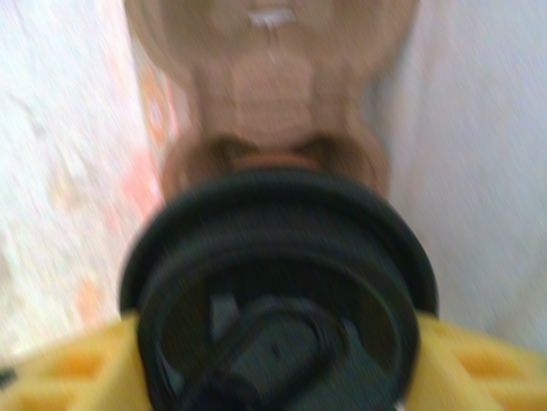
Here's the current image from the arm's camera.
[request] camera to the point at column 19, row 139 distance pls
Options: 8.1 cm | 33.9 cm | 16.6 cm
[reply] 8.1 cm
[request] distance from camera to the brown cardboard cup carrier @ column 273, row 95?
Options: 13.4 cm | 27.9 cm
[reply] 13.4 cm
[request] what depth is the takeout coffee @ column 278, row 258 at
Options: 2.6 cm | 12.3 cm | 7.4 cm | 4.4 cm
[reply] 7.4 cm
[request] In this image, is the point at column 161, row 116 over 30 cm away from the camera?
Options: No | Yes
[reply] No
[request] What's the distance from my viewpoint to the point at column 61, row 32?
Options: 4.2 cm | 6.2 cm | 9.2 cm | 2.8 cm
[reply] 9.2 cm
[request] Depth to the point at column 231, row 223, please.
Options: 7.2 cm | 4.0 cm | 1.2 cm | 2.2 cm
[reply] 7.2 cm
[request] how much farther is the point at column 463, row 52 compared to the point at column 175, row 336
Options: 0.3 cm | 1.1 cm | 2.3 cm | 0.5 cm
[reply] 2.3 cm
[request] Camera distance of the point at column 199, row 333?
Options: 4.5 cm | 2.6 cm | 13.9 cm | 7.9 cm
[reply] 7.9 cm
